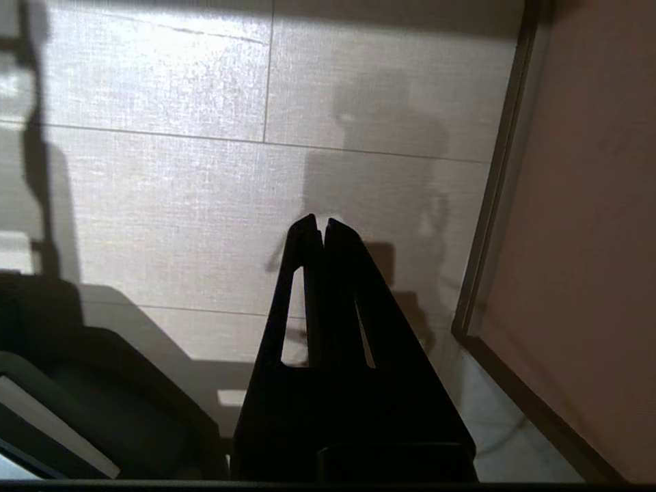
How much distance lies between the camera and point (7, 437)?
265 millimetres

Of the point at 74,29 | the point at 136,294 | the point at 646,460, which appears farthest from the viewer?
the point at 136,294

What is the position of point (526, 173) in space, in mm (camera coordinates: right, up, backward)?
(191, 70, -446)

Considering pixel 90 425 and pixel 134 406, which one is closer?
pixel 90 425

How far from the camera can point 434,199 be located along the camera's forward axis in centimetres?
49.9

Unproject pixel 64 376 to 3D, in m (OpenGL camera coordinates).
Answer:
(-0.276, -0.136, -0.437)

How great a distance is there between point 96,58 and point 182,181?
0.482 feet

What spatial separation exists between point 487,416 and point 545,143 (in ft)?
1.146

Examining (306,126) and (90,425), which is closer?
(90,425)

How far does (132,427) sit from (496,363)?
36.5 cm

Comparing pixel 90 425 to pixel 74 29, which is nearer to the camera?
pixel 90 425

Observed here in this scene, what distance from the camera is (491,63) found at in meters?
0.470

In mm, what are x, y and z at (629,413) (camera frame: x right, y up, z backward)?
(196, -110, -305)

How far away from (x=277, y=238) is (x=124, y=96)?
218 mm

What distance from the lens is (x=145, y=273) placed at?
486mm

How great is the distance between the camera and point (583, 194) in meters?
0.368

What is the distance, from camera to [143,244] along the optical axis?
1.568 feet

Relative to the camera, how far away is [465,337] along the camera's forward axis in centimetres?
51.0

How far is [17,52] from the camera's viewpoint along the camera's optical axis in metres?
0.412

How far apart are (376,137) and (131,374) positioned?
0.398 m

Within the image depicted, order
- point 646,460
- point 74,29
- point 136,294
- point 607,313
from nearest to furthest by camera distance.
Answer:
point 646,460 → point 607,313 → point 74,29 → point 136,294

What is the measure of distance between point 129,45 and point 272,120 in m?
0.160

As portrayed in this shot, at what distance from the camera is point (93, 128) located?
44.0 centimetres
